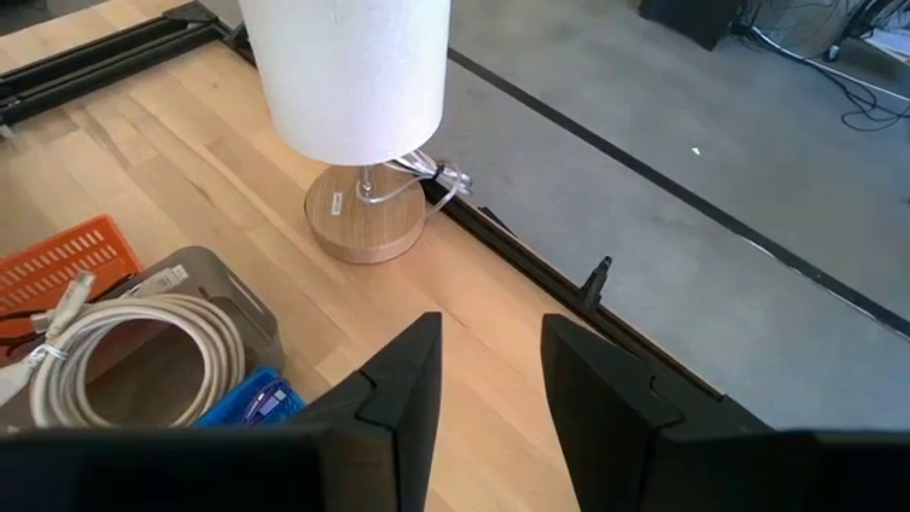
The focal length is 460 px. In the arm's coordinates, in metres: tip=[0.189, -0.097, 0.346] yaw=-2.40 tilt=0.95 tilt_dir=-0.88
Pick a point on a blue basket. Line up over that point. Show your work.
Blue basket: at (225, 414)
Where the gripper would land: (434, 498)
Offset right in the image ≈ -0.179 m
Offset up in the image ≈ 0.054 m
Image right, in the arm's axes = (cos(yaw), sin(yaw)) = (cos(-2.40), sin(-2.40)) = (-0.737, -0.675)
Image up, in the arm's axes = (-sin(yaw), cos(yaw)) = (0.675, -0.737)
Move = offset right × image right + offset up × image up = -0.179 × (-0.737, -0.675) + 0.054 × (0.675, -0.737) = (0.168, 0.081) m
Goal = tip + move = (0.189, -0.097) + (0.168, 0.081) = (0.357, -0.016) m
Length of the move = √(0.168² + 0.081²) = 0.187 m
Lined up already (within 0.02 m)? 0.187 ≥ 0.02, so no
